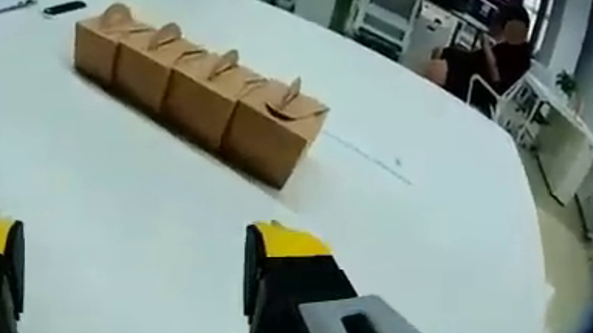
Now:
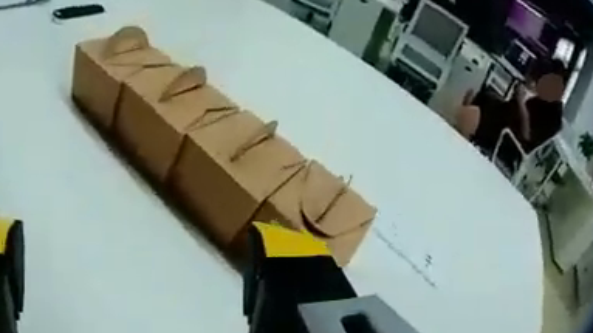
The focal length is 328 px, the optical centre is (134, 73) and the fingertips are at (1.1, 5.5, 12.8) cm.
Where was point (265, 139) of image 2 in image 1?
[230, 68]
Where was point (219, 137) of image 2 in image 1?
[196, 67]
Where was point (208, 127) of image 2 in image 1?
[188, 62]
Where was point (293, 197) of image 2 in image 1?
[259, 97]
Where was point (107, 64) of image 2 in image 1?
[103, 32]
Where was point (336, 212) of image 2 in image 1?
[294, 104]
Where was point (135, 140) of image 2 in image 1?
[132, 85]
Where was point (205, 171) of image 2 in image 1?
[190, 91]
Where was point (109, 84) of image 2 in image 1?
[107, 46]
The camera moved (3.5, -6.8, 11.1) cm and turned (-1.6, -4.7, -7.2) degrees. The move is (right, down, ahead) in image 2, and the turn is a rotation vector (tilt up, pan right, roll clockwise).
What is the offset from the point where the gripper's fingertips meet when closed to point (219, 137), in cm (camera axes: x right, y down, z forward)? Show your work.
In image 1: (196, 67)
Lens distortion: small
With the camera's turn undone = (196, 67) rotated by (1.6, 4.7, 7.2) degrees = (225, 67)
Disparity in y = 67 - 137 = -70 px
Pixels from centre = 67 - 73 = -6 px
Depth = (focal length × move down - pixels from centre × move ahead) / disparity = (328 × (-6.8) - (-6) × 11.1) / (-70) = (-2230.4 - (-66.6)) / (-70) = -2163.8 / (-70) = 30.9 cm
Right of the camera ≈ 8.3 cm
Down from the camera ≈ 6.3 cm
Offset = (right, down, depth) - fingertips = (8.3, 6.3, 30.9) - (1.1, 5.5, 12.8) = (7.2, 0.8, 18.1) cm
Is that point where the fingertips would close? no
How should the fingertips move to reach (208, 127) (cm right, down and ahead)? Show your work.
In image 1: (188, 62)
Lens distortion: small
With the camera's turn undone = (188, 62) rotated by (1.6, 4.7, 7.2) degrees = (218, 61)
Disparity in y = 61 - 127 = -66 px
Pixels from centre = 61 - 73 = -12 px
Depth = (focal length × move down - pixels from centre × move ahead) / disparity = (328 × (-6.8) - (-12) × 11.1) / (-66) = (-2230.4 - (-133.2)) / (-66) = -2097.2 / (-66) = 31.8 cm
Right of the camera ≈ 7.4 cm
Down from the camera ≈ 5.5 cm
Offset = (right, down, depth) - fingertips = (7.4, 5.5, 31.8) - (1.1, 5.5, 12.8) = (6.3, 0.0, 19.0) cm
Is that point where the fingertips would close? no
